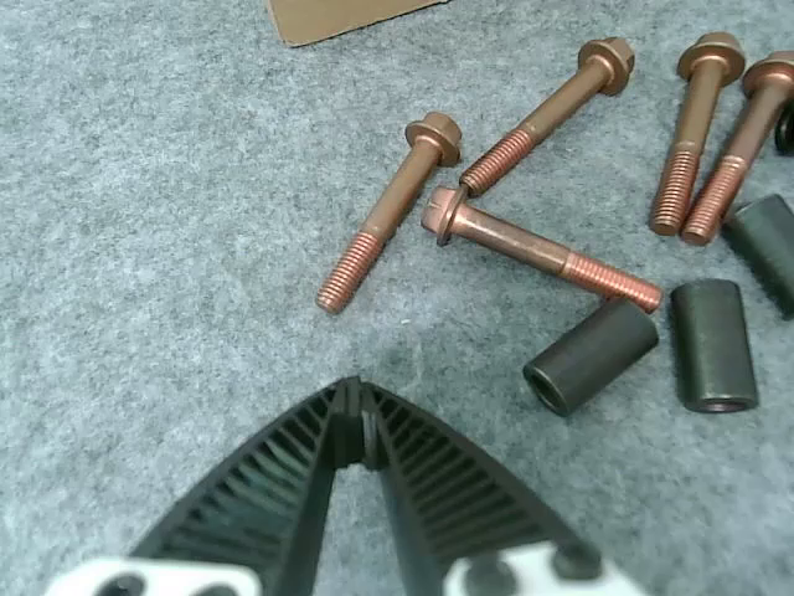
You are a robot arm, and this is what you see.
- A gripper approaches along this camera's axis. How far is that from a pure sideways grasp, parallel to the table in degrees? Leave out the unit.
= 67
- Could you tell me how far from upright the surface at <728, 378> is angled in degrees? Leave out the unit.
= 86
